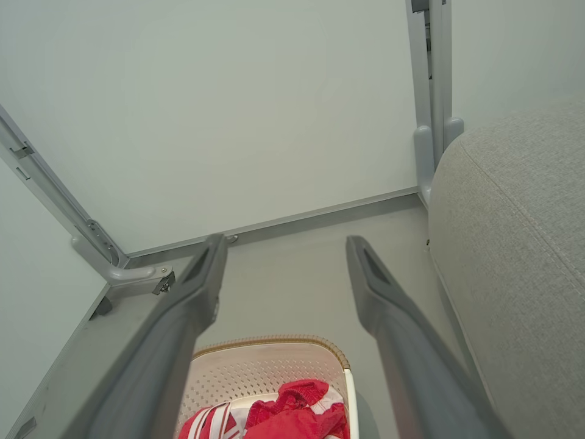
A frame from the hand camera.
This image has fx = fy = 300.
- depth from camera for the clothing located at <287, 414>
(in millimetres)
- Maybe 414 millimetres.
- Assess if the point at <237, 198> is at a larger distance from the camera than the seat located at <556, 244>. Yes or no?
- yes
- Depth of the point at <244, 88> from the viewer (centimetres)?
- Somewhere near 63.6 centimetres.
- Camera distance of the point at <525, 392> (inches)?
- About 9.9 inches.
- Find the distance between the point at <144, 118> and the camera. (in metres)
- Close to 0.676 metres.
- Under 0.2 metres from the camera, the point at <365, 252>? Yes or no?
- yes
